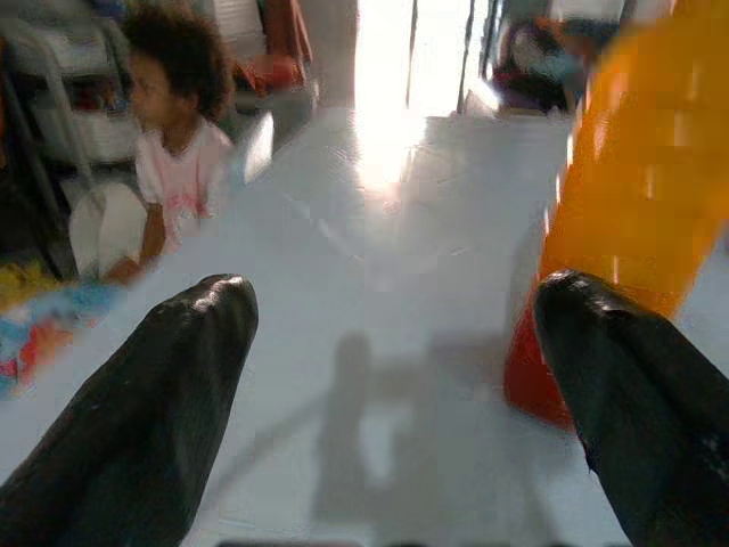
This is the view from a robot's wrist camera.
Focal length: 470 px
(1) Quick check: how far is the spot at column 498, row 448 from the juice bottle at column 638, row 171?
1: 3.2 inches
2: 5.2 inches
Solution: 2
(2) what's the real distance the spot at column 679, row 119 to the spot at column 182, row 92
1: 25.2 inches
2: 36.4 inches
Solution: 2
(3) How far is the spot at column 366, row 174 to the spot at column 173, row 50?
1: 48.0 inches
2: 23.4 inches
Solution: 2
